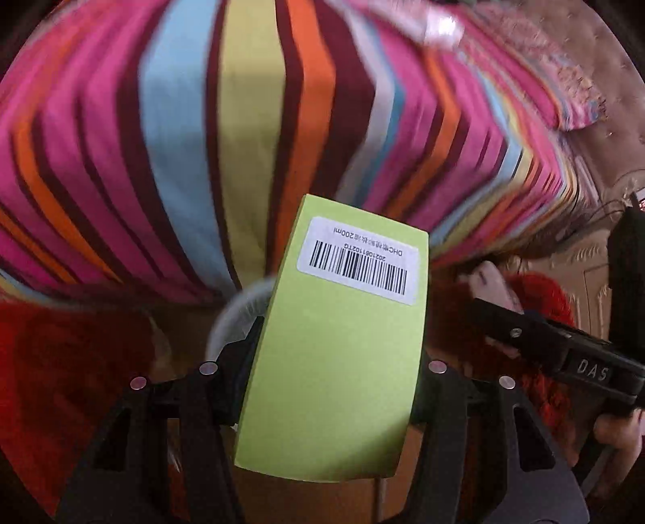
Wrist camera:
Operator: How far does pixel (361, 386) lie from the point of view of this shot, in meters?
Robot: The depth is 0.071 m.
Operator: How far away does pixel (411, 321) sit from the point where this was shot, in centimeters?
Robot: 8.2 cm.
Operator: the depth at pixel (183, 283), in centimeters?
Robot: Its depth is about 25.2 cm.
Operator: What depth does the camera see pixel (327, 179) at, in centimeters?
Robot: Approximately 15.6 cm.
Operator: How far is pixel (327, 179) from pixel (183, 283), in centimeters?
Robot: Estimated: 20.4 cm.
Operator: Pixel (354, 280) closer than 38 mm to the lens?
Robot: No.
